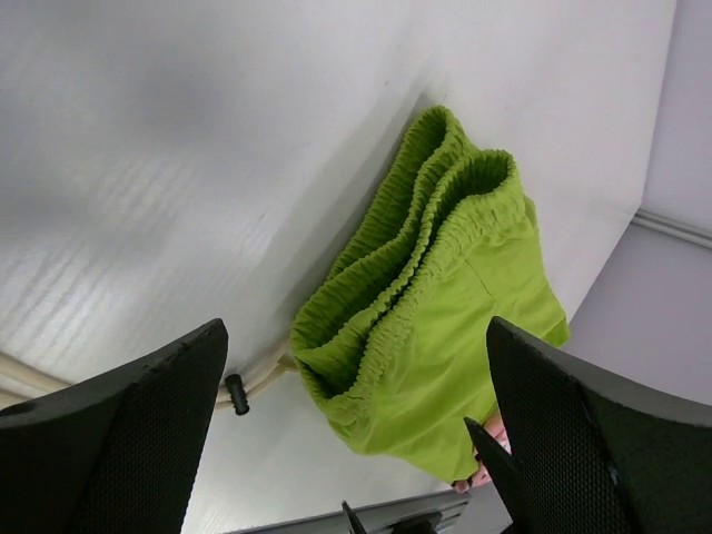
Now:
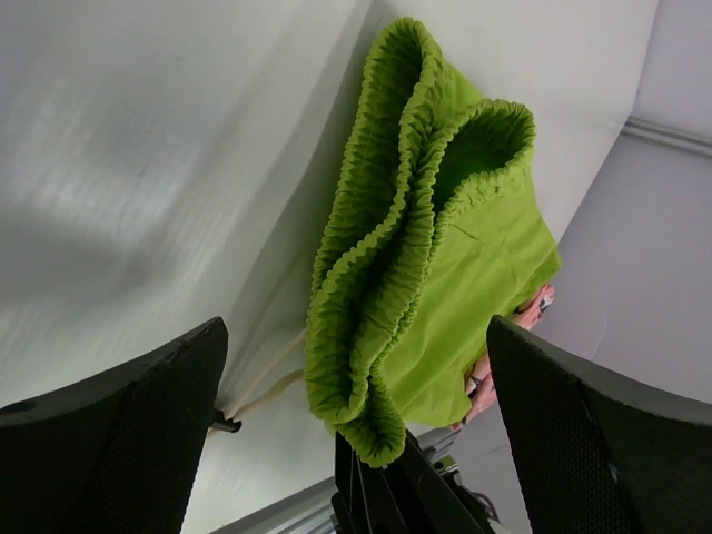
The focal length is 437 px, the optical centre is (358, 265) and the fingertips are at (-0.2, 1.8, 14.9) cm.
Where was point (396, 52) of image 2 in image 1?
[431, 129]
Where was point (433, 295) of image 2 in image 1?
[444, 334]
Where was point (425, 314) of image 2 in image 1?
[436, 351]
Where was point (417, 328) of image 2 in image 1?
[426, 361]
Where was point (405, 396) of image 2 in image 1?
[409, 431]
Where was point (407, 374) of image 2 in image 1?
[412, 410]
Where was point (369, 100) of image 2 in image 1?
[404, 157]
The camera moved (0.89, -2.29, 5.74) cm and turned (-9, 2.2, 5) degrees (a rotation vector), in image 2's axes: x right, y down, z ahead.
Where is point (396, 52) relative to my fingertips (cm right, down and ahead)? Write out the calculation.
In image 1: (431, 129)
Lens distortion: small
Without the rotation = (431, 129) rotated by (9, -2.2, -5) degrees = (402, 45)
Parallax in y = 45 - 52 = -7 px, too small to triangulate
Depth by eye: about 17.9 cm
Right of the camera = (x - centre x) * depth / focal length = (396 - 358) * 17.9 / 437 = 1.6 cm
Down from the camera = (y - centre y) * depth / focal length = (52 - 265) * 17.9 / 437 = -8.7 cm
From the fingertips = (right, down, depth) - fingertips = (1.6, -8.7, 17.9) - (-0.2, 1.8, 14.9) = (1.8, -10.5, 3.0) cm
Between the fingers? no
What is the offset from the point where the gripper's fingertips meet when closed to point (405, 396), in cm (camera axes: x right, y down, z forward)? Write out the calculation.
In image 1: (409, 431)
Lens distortion: small
Without the rotation = (409, 431) rotated by (9, -2.2, -5) degrees = (401, 352)
Parallax in y = 352 - 396 = -44 px
Pixels from centre = 352 - 265 = 87 px
Depth = (focal length * move down - pixels from centre * move ahead) / parallax = (437 * (-2.29) - 87 * 5.74) / (-44) = (-1000.73 - 499.38) / (-44) = -1500.11 / (-44) = 34.1 cm
Right of the camera = (x - centre x) * depth / focal length = (405 - 358) * 34.1 / 437 = 3.7 cm
Down from the camera = (y - centre y) * depth / focal length = (396 - 265) * 34.1 / 437 = 10.2 cm
From the fingertips = (right, down, depth) - fingertips = (3.7, 10.2, 34.1) - (-0.2, 1.8, 14.9) = (3.9, 8.4, 19.2) cm
Between the fingers? no
